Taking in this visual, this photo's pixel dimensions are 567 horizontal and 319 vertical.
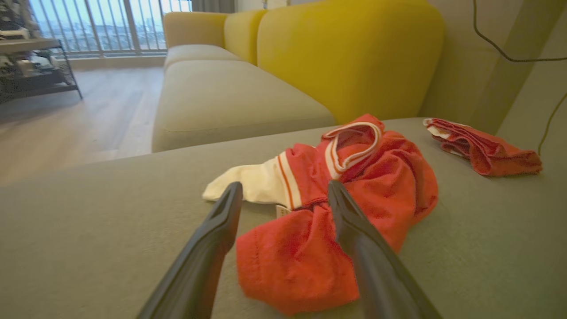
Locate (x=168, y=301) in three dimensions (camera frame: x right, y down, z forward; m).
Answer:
(-0.029, 0.034, 0.054)

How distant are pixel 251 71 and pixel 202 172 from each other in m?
0.992

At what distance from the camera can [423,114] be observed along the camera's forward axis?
0.788 m

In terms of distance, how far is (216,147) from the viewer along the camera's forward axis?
0.386 metres

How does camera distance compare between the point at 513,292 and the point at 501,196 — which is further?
the point at 501,196

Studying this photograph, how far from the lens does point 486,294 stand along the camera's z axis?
193 mm

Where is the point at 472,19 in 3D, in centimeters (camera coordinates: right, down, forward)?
(55.2, -43.6, 59.6)

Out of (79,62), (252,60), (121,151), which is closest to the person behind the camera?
(121,151)

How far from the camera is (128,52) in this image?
10.121ft

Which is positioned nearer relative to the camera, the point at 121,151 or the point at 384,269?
the point at 384,269

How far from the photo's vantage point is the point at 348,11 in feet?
2.230

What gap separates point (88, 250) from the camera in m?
0.202

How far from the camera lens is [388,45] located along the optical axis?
23.67 inches

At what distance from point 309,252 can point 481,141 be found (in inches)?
14.58

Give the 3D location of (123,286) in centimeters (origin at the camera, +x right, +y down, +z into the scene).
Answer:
(-13.5, 10.0, 17.6)

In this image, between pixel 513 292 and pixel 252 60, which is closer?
pixel 513 292

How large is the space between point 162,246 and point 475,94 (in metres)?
0.877

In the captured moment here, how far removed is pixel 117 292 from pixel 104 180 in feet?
0.629

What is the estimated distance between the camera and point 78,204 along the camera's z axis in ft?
0.839

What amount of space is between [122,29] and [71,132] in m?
2.636

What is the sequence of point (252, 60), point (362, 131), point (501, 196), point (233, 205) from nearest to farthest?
point (233, 205)
point (362, 131)
point (501, 196)
point (252, 60)

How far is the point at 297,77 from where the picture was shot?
3.286ft

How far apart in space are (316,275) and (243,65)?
4.436 feet
